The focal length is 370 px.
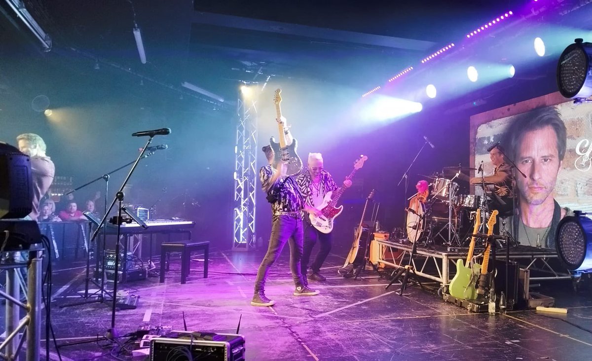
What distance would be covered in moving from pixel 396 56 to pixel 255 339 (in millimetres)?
7496

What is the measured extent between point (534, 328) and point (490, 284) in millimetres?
846

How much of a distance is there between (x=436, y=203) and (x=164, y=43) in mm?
6958

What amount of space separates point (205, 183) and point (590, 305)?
34.1ft

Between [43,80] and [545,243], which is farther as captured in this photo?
[43,80]

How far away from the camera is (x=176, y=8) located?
6.78m

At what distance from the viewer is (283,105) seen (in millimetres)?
12016

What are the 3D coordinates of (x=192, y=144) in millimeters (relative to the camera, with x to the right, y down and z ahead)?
(-3582, -1239, 12766)

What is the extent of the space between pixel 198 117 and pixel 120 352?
10.6 meters

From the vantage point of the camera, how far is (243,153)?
1109 cm

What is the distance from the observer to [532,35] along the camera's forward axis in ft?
19.2

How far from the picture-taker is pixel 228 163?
42.0 feet

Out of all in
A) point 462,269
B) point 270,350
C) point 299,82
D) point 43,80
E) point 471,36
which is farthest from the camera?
point 299,82

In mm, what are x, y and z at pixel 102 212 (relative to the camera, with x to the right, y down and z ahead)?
(-5552, 927, 10562)

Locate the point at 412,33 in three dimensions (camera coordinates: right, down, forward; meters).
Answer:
(2.36, -2.98, 7.47)

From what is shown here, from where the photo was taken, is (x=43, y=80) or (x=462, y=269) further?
(x=43, y=80)

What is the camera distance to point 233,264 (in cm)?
836

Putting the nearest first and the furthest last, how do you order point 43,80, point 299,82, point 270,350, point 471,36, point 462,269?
point 270,350 < point 462,269 < point 471,36 < point 43,80 < point 299,82

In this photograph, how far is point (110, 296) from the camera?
5.17m

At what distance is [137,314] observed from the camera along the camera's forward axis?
4.35 metres

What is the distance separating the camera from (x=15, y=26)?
253 inches

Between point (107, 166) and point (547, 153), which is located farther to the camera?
point (107, 166)

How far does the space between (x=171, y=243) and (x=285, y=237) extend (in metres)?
2.34
